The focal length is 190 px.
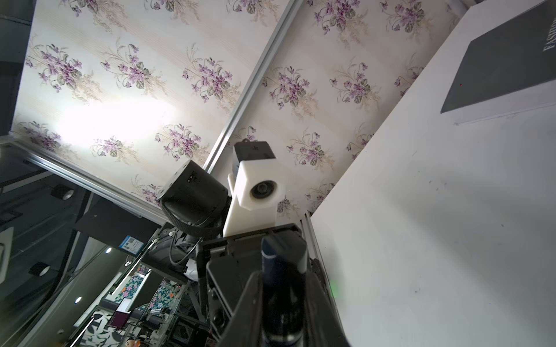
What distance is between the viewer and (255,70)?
21.58 inches

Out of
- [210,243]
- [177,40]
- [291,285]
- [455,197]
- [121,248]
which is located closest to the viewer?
[291,285]

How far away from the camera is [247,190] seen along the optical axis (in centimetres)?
14.2

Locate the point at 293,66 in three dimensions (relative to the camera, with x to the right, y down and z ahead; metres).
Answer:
(0.041, -0.293, 0.581)

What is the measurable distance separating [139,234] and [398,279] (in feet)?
2.831

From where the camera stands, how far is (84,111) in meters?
0.594

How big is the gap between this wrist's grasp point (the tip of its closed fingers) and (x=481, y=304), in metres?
0.287

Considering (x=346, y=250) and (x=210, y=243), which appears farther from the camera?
(x=346, y=250)

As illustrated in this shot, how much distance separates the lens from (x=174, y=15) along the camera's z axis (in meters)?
0.519

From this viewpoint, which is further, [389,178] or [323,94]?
[323,94]

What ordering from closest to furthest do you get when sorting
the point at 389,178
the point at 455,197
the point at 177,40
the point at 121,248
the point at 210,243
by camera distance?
the point at 210,243 < the point at 455,197 < the point at 389,178 < the point at 177,40 < the point at 121,248

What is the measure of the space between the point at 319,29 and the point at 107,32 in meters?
0.582

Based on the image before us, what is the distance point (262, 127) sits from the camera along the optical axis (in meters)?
0.640

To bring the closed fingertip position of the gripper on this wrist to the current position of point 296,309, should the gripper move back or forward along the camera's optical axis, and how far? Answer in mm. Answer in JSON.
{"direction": "back", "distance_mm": 19}

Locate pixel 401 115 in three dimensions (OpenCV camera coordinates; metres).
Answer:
(0.330, -0.144, 0.530)

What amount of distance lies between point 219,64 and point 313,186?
0.476 m

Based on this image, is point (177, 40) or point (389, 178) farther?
point (177, 40)

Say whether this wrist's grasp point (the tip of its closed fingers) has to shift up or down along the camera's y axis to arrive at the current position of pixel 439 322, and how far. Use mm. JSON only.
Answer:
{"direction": "down", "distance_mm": 132}

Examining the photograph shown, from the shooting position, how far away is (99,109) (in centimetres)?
59.3

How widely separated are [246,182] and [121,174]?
2.432 ft

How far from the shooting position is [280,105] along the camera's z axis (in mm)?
618

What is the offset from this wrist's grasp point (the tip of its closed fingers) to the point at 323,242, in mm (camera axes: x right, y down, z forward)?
(122, 136, 458)

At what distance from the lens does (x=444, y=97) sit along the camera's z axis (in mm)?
432

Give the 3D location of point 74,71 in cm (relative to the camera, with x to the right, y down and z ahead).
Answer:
(-59.0, -26.9, 55.7)

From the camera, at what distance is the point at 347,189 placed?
57.9 centimetres

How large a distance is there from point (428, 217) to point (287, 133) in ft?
1.424

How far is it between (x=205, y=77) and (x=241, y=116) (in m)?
0.146
